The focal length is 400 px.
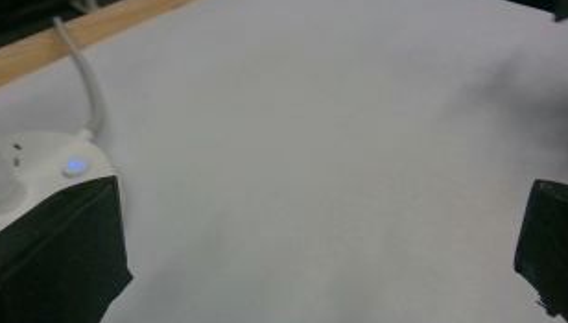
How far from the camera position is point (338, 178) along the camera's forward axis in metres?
0.279

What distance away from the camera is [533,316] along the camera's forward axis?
21.4 centimetres

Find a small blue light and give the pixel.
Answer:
(76, 167)

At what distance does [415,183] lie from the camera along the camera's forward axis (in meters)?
0.279

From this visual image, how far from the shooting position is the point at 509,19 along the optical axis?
467 mm

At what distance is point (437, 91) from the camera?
36.0 centimetres

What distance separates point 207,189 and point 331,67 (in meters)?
0.182

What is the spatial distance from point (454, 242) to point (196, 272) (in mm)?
157

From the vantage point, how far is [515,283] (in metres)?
0.228

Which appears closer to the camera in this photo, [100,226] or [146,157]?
[100,226]

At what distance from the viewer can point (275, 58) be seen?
38.5cm

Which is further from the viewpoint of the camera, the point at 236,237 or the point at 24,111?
the point at 24,111

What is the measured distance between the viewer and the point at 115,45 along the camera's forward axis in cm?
38.3

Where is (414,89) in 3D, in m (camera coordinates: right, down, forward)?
(0.116, -0.064, 0.360)

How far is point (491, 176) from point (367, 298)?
5.56 inches

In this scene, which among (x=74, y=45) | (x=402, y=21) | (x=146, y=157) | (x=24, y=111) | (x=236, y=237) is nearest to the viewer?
(x=236, y=237)

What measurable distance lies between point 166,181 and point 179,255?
0.193ft

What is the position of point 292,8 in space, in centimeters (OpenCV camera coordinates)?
(0.9, -17.3, 46.0)
